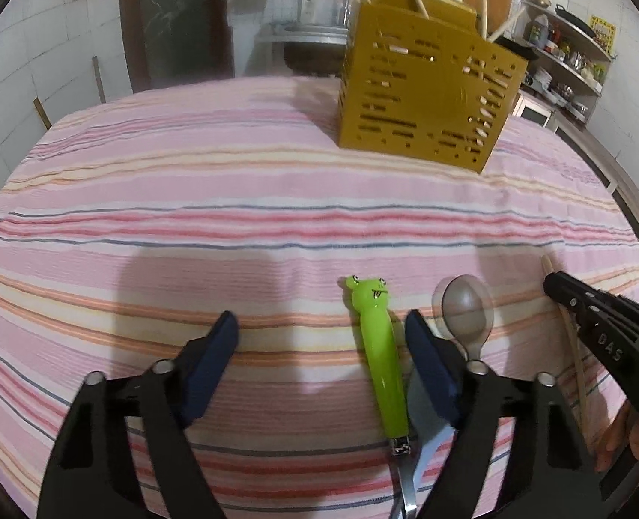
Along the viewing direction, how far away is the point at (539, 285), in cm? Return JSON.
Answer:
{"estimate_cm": 14.5}
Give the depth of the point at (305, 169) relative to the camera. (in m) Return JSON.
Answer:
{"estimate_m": 0.187}
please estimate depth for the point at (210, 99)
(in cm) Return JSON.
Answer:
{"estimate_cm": 25.1}
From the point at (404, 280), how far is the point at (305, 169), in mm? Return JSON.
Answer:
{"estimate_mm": 107}
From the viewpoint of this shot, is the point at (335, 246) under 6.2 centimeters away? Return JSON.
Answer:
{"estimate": false}
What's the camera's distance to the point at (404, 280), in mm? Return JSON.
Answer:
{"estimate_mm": 142}
